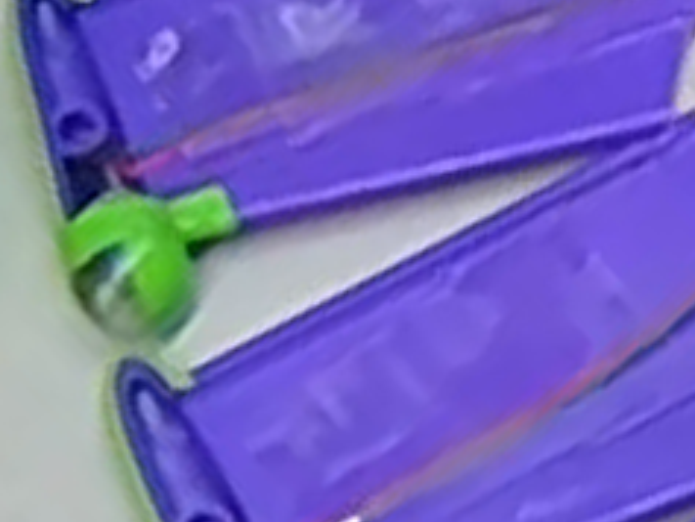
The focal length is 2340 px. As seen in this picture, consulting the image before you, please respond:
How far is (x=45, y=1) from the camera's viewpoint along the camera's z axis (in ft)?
0.847

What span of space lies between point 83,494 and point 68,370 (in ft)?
0.045

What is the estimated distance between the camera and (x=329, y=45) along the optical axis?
254 mm

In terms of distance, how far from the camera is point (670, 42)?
0.250m

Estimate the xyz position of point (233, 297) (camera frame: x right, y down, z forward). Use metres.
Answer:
(-0.012, 0.004, 0.245)

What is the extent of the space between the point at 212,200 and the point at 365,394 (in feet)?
0.086

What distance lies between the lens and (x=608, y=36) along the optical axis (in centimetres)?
25.1

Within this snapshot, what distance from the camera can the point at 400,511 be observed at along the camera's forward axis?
0.232 metres

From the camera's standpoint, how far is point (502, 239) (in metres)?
0.245

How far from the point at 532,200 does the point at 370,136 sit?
0.019m

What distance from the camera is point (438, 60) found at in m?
0.252

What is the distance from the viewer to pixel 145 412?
0.241 meters

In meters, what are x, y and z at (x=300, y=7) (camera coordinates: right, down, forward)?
(-0.005, -0.028, 0.256)

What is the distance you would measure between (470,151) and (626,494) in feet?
0.137

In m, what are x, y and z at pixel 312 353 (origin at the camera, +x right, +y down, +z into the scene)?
(-0.004, 0.009, 0.241)

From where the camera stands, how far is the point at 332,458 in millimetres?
236
